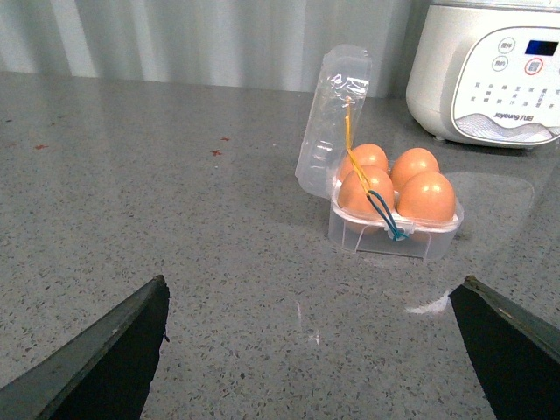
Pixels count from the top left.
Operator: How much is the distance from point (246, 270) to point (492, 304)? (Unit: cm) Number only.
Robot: 18.6
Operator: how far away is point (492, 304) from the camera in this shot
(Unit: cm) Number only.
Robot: 8.5
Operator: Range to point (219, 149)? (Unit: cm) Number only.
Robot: 44.1
